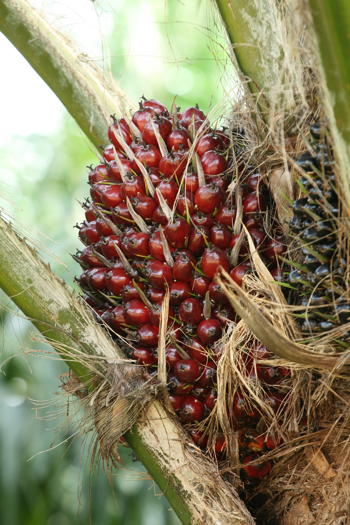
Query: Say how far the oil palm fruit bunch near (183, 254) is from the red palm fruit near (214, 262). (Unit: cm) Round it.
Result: That's roughly 4 cm.
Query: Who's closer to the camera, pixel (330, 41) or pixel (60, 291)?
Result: Pixel (330, 41).
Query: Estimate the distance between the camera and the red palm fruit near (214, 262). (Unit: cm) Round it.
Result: The red palm fruit near (214, 262) sits about 62 cm away.
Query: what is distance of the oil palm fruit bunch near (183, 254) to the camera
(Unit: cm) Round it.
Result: Its depth is about 64 cm.
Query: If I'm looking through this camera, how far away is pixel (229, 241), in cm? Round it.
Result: I'd estimate 64 cm.
